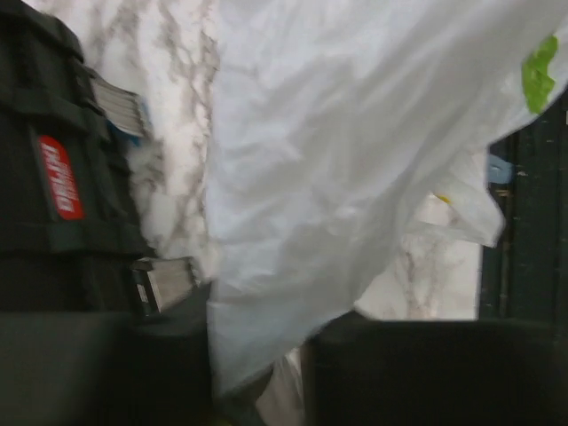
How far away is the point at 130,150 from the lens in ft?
1.423

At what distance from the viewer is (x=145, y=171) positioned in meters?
0.427

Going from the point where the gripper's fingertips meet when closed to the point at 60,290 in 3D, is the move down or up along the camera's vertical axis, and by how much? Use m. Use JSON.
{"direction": "down", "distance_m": 0.033}

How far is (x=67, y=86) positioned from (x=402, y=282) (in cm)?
38.4

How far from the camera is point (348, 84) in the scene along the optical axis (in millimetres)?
83

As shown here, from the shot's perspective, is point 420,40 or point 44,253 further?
point 44,253

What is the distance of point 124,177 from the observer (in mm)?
416

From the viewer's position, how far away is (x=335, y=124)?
0.275ft

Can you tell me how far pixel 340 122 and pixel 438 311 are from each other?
326 mm

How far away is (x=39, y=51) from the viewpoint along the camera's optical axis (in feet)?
1.028

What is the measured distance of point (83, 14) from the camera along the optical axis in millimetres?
483

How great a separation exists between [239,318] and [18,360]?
0.156 ft

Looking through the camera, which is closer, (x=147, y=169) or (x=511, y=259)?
(x=511, y=259)

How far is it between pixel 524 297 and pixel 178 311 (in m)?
0.377

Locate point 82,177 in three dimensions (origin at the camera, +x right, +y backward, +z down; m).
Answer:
(-0.178, -0.301, -0.035)

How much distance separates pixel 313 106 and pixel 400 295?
31.7cm

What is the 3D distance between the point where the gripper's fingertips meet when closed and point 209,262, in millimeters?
262

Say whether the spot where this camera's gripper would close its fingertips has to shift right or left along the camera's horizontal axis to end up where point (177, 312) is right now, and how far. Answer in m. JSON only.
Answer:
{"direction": "left", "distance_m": 0.019}

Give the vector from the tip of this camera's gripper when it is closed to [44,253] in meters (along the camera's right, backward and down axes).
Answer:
(-0.159, -0.086, 0.006)

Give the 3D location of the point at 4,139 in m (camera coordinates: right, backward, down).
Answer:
(-0.205, -0.250, -0.056)

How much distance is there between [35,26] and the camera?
12.32 inches

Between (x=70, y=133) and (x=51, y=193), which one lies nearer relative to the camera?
(x=51, y=193)

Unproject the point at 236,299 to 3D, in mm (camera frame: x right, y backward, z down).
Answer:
(-12, -80, 19)

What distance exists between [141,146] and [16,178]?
0.649 feet

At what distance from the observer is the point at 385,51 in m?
0.082

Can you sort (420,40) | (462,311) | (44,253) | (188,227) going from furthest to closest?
(188,227)
(462,311)
(44,253)
(420,40)

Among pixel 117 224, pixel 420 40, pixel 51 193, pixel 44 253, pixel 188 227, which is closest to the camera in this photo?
pixel 420 40
